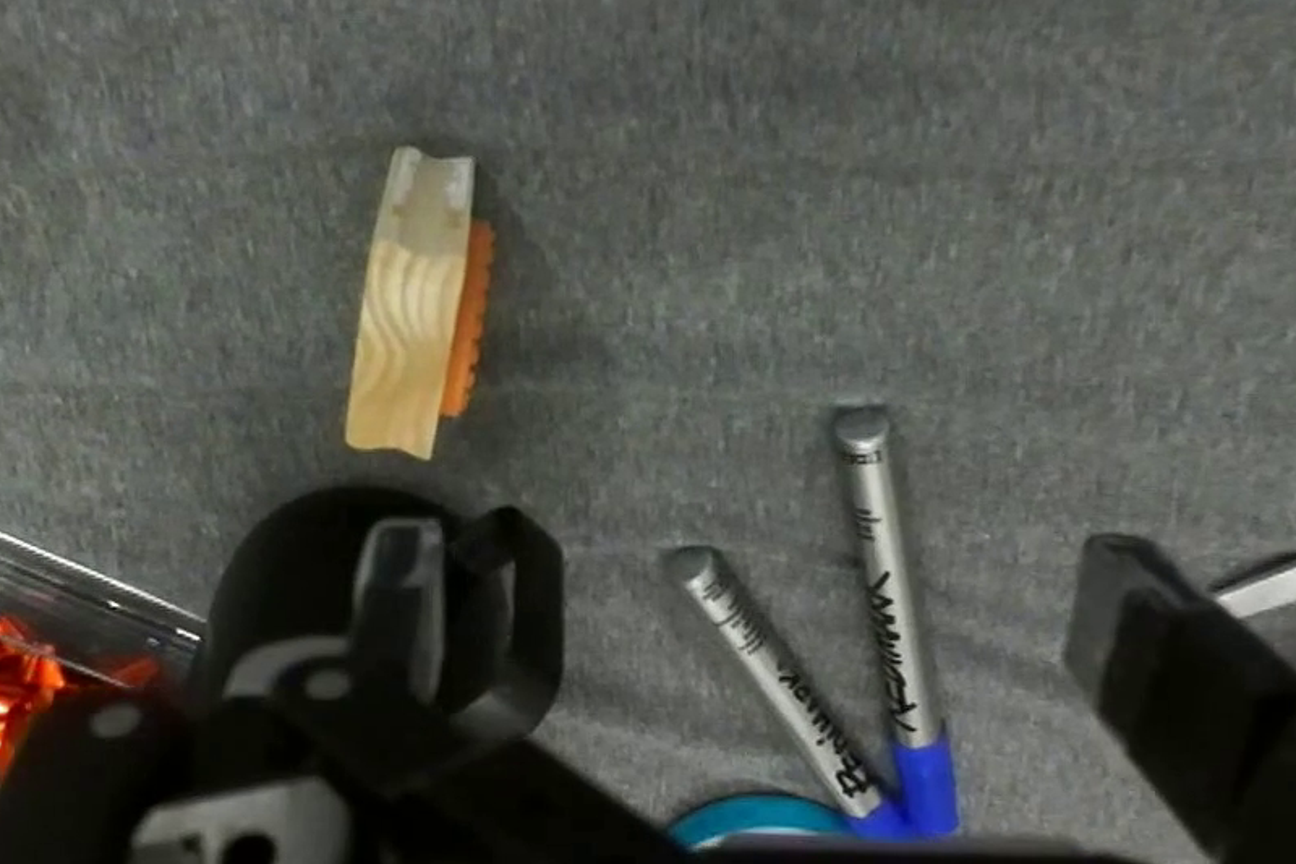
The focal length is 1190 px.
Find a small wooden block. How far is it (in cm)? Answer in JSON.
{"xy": [412, 308], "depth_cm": 24.5}
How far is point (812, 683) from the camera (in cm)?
36.3
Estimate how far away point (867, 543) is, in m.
0.319
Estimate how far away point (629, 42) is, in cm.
25.8
